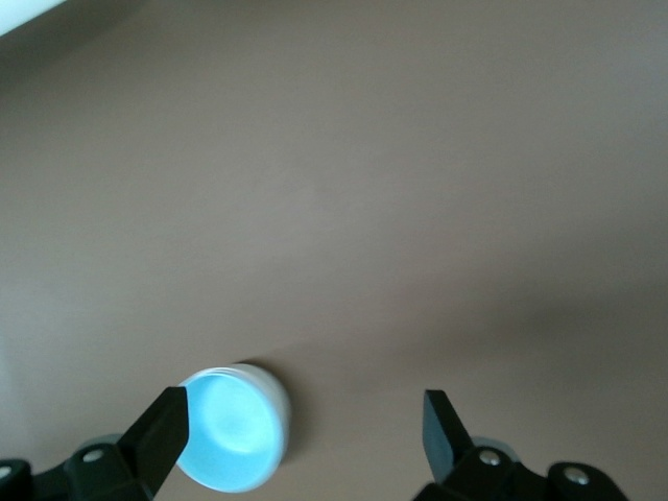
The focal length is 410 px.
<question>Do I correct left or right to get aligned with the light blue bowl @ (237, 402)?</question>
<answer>The answer is left.</answer>
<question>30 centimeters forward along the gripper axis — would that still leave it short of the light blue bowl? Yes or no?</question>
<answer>no</answer>
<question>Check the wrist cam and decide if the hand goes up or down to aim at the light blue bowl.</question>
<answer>The gripper should go down.</answer>
